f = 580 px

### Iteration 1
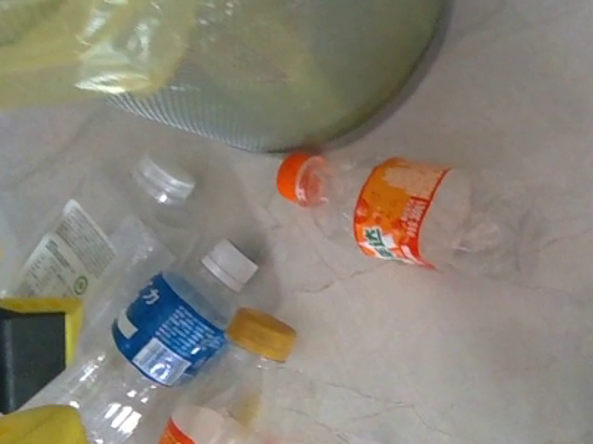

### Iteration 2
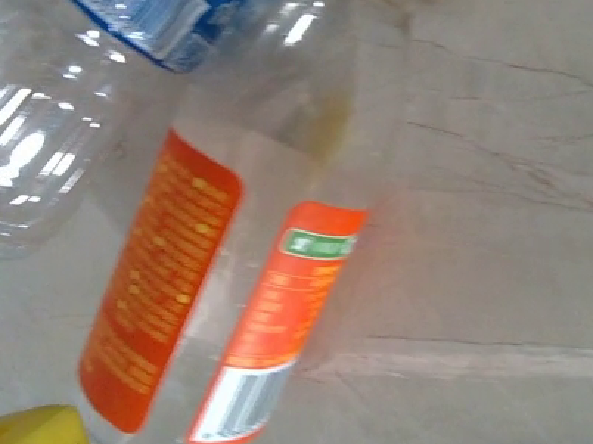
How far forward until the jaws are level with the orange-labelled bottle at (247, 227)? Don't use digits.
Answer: Fifty-three millimetres.
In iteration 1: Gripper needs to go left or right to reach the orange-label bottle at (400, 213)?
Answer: Right.
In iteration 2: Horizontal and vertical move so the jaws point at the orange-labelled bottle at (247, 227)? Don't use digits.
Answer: Left by twenty-nine millimetres / up by nine millimetres.
